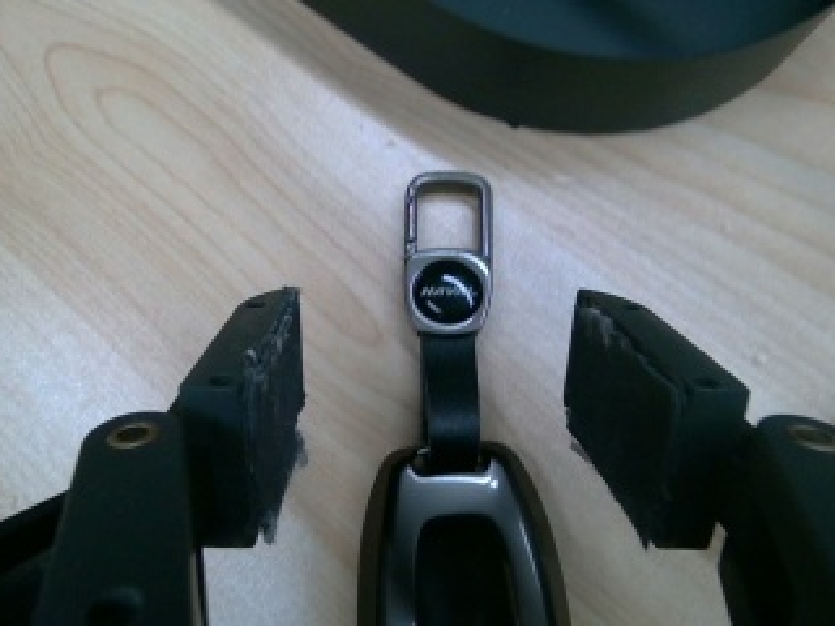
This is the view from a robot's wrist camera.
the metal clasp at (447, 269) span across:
2 cm
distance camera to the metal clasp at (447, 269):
13 cm
